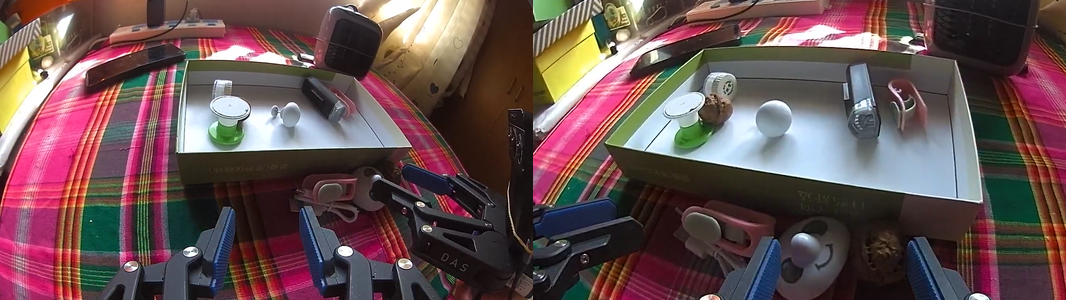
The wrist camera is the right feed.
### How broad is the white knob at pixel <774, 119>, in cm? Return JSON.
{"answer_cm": 2.6}

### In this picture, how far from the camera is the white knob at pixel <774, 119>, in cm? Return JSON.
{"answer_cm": 19.8}

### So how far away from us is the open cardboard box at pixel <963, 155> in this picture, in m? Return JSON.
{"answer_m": 0.169}

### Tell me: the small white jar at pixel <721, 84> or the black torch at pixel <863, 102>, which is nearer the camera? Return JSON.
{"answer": "black torch"}

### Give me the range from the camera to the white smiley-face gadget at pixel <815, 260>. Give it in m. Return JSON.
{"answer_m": 0.124}

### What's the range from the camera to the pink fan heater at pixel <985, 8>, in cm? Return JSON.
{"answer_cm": 22.7}

